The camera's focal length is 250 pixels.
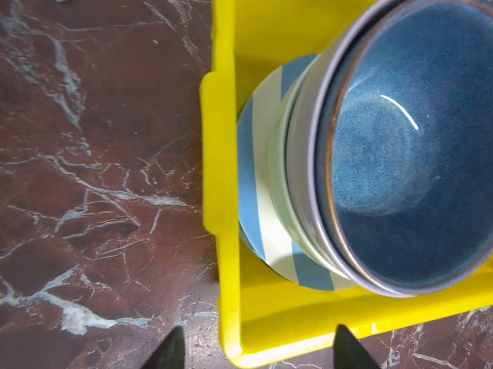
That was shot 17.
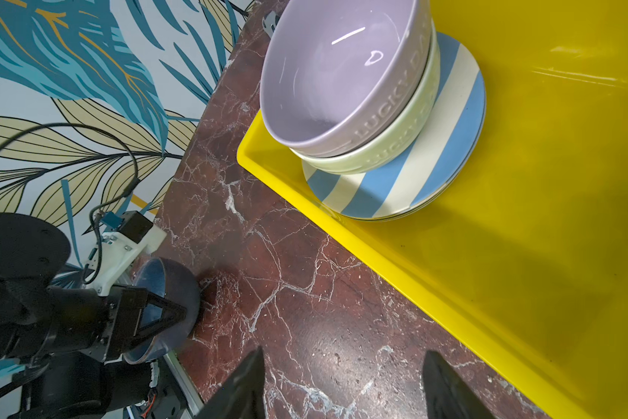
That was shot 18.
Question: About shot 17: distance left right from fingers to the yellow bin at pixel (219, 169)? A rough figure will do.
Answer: It's 2 cm to the left.

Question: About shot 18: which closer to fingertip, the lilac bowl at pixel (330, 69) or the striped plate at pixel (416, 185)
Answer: That would be the striped plate.

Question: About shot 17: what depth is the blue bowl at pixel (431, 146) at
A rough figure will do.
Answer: Maybe 17 cm.

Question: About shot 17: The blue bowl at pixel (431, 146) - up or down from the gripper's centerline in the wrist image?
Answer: Up, toward the blue bowl at pixel (431, 146).

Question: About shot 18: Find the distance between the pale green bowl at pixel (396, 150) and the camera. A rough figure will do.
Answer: It's about 21 cm away.

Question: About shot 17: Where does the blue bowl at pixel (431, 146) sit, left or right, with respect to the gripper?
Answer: Pretty sure it's right.

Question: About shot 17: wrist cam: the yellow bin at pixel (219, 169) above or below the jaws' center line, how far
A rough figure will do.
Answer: 4 cm up relative to the gripper axis.

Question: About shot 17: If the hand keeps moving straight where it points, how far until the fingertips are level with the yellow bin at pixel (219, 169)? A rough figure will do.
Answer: Approximately 7 cm.

